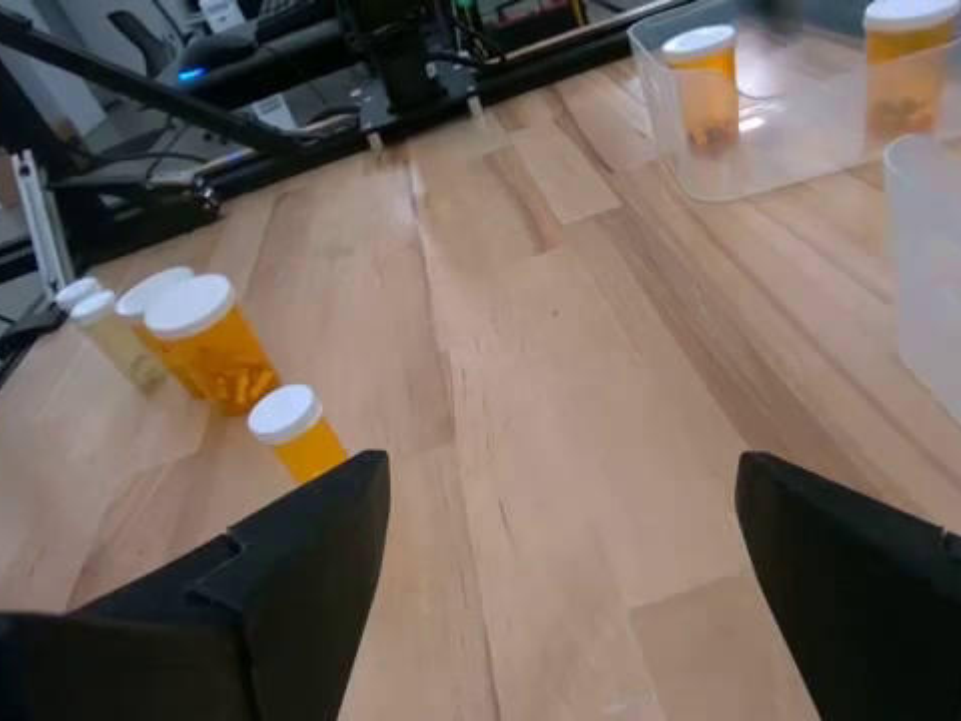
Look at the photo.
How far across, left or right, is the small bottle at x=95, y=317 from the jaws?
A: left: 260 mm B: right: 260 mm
A
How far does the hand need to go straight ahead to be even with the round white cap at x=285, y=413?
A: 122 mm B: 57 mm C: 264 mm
A
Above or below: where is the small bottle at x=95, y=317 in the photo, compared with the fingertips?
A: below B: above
B
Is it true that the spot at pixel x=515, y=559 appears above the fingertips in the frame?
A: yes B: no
B
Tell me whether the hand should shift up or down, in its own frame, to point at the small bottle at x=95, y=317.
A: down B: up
A
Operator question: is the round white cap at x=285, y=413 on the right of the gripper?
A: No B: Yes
A
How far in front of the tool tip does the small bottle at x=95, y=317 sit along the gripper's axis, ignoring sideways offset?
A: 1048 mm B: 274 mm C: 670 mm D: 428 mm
B
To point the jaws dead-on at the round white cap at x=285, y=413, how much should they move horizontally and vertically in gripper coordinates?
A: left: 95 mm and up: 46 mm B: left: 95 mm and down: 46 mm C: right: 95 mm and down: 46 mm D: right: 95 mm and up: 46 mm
B
